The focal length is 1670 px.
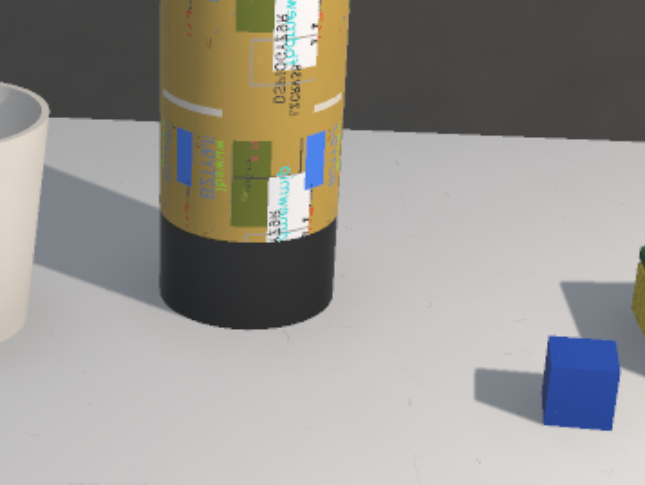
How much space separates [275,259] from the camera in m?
0.685

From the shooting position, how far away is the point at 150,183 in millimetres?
835

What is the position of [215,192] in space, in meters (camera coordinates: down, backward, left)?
(-0.020, -0.672, 0.043)

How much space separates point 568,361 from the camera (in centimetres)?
63.1

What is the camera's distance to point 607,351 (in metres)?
0.639

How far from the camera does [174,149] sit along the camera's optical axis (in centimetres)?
67.9

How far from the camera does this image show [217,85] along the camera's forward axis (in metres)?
0.654

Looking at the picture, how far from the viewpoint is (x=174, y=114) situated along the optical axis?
0.673 metres

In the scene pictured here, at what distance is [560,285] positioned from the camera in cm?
74.9

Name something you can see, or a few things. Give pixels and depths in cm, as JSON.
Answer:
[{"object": "cube", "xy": [580, 382], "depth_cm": 62.8}]

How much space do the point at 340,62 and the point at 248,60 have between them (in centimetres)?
4.4

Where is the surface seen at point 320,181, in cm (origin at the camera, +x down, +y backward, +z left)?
(-2.5, -68.4, 0.1)
